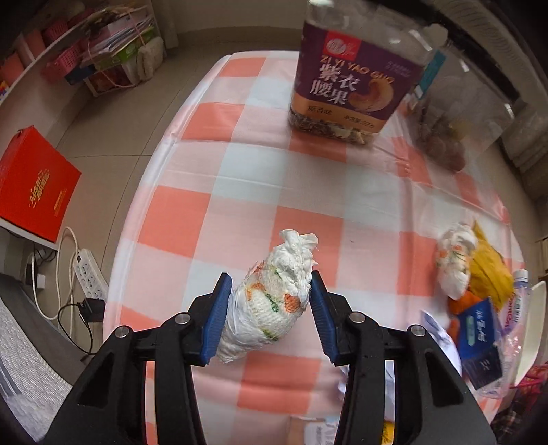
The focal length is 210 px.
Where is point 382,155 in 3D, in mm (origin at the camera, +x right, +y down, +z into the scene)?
(119, -75, 191)

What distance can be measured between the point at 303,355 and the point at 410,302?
104 millimetres

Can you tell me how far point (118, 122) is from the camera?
55.6 cm

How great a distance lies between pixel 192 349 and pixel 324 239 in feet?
0.422

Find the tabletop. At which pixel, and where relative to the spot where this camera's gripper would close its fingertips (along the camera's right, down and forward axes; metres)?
(240, 178), offset (-0.026, -0.077, 0.050)

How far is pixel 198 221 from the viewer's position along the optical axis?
0.168m

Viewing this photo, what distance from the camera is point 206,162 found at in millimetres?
185

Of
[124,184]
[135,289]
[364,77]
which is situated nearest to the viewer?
[364,77]

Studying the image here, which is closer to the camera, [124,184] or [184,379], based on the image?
[184,379]

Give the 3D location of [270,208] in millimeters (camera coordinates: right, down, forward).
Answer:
(1, -15, 172)

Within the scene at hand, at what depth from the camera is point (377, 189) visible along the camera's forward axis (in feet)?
0.590

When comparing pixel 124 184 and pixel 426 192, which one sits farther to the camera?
pixel 124 184

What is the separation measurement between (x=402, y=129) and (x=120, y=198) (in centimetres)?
62.8

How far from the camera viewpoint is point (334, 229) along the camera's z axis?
0.168 m

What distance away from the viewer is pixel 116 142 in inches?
20.65

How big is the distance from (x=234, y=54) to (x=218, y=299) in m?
0.346

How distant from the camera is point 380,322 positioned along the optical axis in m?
0.144

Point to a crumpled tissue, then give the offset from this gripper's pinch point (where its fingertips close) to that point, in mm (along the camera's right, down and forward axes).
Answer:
[274, 301], offset (3, 2, -32)

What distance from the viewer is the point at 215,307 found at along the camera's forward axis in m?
0.089
